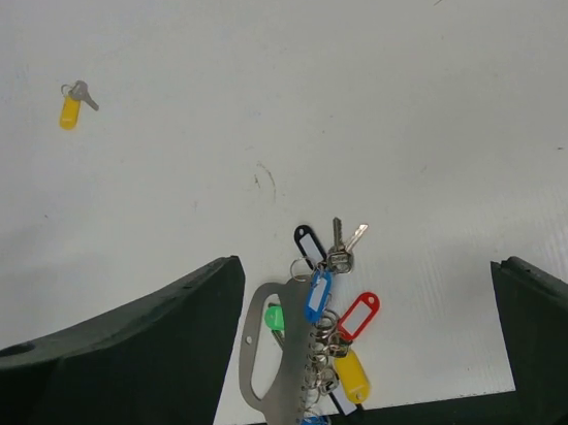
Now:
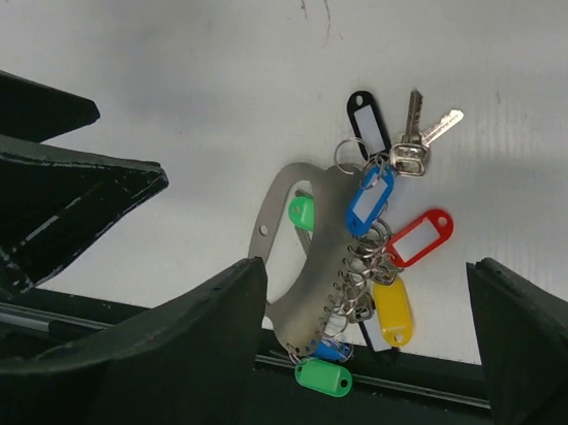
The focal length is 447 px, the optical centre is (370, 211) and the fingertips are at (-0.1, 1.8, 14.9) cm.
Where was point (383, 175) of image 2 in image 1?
[323, 275]
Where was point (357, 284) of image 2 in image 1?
[321, 359]
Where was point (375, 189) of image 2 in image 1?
[320, 285]
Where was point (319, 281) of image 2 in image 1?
[294, 366]
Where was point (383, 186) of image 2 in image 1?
[324, 282]
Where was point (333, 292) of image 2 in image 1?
[305, 373]
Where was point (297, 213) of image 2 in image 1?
[271, 319]
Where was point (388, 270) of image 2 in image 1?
[342, 345]
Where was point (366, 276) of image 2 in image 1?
[327, 354]
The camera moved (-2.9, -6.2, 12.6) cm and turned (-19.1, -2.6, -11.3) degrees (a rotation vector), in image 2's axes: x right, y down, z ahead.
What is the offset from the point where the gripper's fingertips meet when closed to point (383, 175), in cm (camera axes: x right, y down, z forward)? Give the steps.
Match in image 1: (323, 275)
Lens distortion: small
Without the rotation = (323, 275) rotated by (19.1, 2.6, 11.3) degrees = (346, 117)
Disparity in y = 117 - 175 = -58 px
Pixels from centre = 117 - 211 = -94 px
Depth = (focal length * move down - pixels from centre * move ahead) / disparity = (447 * (-6.2) - (-94) * 12.6) / (-58) = (-2771.4 - (-1184.4)) / (-58) = -1587 / (-58) = 27.4 cm
Right of the camera = (x - centre x) * depth / focal length = (383 - 370) * 27.4 / 447 = 0.8 cm
Down from the camera = (y - centre y) * depth / focal length = (175 - 211) * 27.4 / 447 = -2.2 cm
From the fingertips = (right, down, depth) - fingertips = (0.8, -2.2, 27.4) - (-0.1, 1.8, 14.9) = (0.9, -4.0, 12.5) cm
Is that point where the fingertips would close? no
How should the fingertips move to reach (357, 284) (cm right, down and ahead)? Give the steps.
Match in image 1: (321, 359)
Lens distortion: small
Without the rotation = (321, 359) rotated by (19.1, 2.6, 11.3) degrees = (331, 196)
Disparity in y = 196 - 284 = -88 px
Pixels from centre = 196 - 211 = -15 px
Depth = (focal length * move down - pixels from centre * move ahead) / disparity = (447 * (-6.2) - (-15) * 12.6) / (-88) = (-2771.4 - (-189)) / (-88) = -2582.4 / (-88) = 29.3 cm
Right of the camera = (x - centre x) * depth / focal length = (357 - 370) * 29.3 / 447 = -0.9 cm
Down from the camera = (y - centre y) * depth / focal length = (284 - 211) * 29.3 / 447 = 4.8 cm
From the fingertips = (right, down, depth) - fingertips = (-0.9, 4.8, 29.3) - (-0.1, 1.8, 14.9) = (-0.8, 3.0, 14.4) cm
Is that point where the fingertips would close? no
